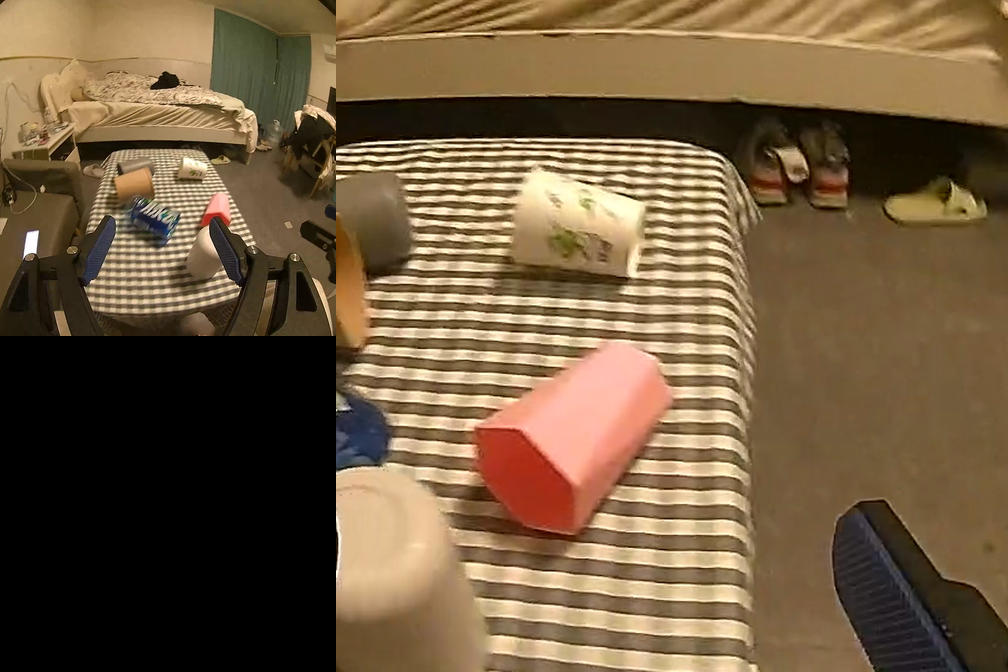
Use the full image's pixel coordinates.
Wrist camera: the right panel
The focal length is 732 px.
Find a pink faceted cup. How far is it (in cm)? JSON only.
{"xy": [571, 434], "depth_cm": 32.3}
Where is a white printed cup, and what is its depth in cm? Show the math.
Position in the image: (578, 224)
Edges: (511, 216), (643, 233)
Size in the image = sqrt((643 - 511)^2 + (233 - 216)^2) = 133 px
Actual size ≈ 8.6 cm
Depth = focal length * actual size / size in the image = 732 * 8.6 / 133 = 47.3 cm
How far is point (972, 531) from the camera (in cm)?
85.6
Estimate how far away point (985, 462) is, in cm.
94.2
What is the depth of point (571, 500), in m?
0.315
